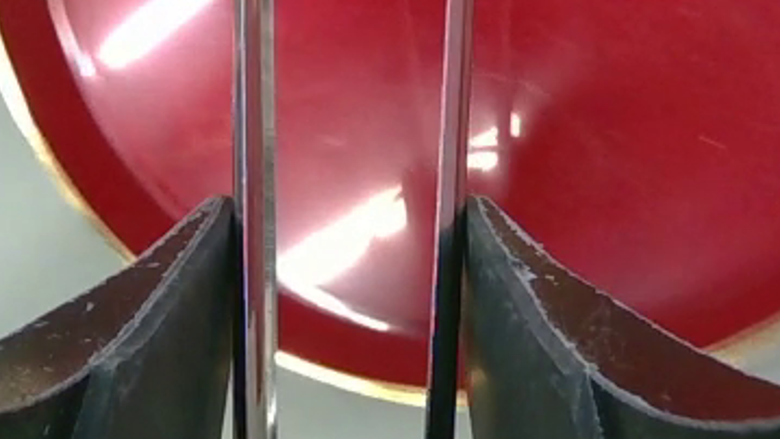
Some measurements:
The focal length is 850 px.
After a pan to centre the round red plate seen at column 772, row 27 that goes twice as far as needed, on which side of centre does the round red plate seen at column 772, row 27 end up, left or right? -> left
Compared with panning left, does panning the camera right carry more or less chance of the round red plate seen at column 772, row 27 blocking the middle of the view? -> more
